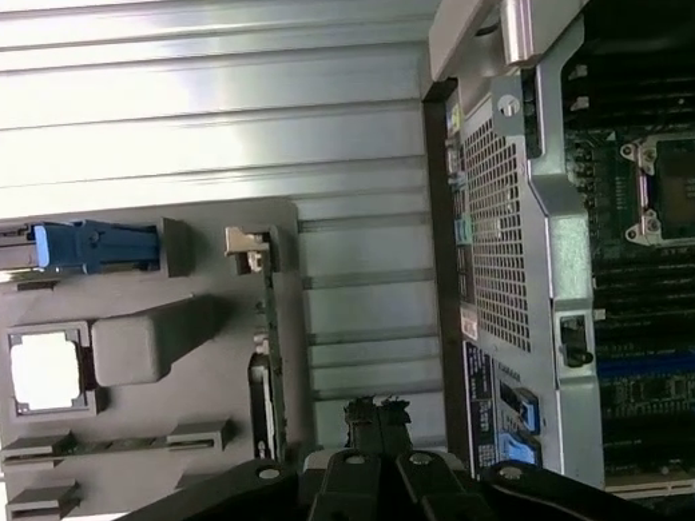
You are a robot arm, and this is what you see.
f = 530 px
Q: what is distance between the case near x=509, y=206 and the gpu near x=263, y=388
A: 6.3 inches.
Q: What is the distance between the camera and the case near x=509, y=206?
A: 9.4 inches.
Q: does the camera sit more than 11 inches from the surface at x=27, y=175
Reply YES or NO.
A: YES.
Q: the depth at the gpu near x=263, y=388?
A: 11.3 inches.
